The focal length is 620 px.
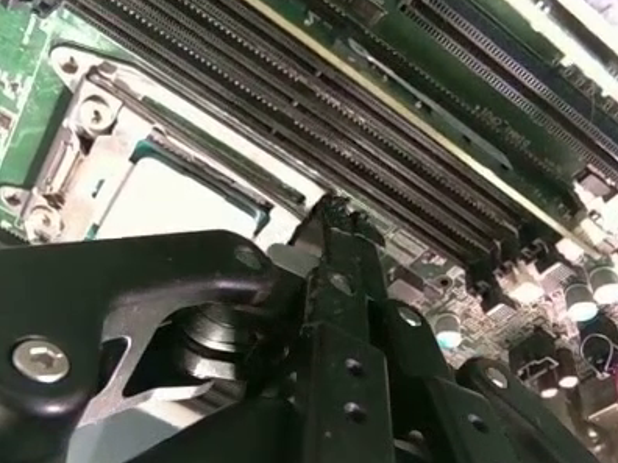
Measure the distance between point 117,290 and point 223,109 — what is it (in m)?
0.09

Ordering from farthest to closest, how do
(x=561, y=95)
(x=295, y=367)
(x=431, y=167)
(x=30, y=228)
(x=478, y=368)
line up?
(x=30, y=228) > (x=431, y=167) > (x=561, y=95) > (x=478, y=368) > (x=295, y=367)

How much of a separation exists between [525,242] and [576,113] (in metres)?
0.04

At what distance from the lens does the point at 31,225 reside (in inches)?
7.67

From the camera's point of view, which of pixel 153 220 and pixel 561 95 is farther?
pixel 153 220

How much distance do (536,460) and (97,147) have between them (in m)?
0.13

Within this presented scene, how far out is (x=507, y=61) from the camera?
0.14m

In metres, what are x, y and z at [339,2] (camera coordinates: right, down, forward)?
(0.007, -0.053, 0.146)

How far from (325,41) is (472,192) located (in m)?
0.07

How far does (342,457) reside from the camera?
71 mm

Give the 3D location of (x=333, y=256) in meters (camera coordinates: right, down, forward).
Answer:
(0.005, 0.005, 0.130)

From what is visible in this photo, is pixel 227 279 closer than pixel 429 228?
Yes

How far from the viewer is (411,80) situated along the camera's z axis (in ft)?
0.51

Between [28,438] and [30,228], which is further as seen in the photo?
[30,228]

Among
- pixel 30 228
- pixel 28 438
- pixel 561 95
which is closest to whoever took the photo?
pixel 28 438

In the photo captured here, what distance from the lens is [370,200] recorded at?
17.5 centimetres

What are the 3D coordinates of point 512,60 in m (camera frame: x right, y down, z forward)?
(0.045, -0.037, 0.139)

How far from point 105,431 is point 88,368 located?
7.13 inches

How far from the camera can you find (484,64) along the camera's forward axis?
14.1 cm

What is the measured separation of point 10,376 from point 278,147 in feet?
0.38

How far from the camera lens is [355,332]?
105 mm

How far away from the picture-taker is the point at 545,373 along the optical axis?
0.668 feet

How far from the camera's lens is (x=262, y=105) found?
0.537 ft
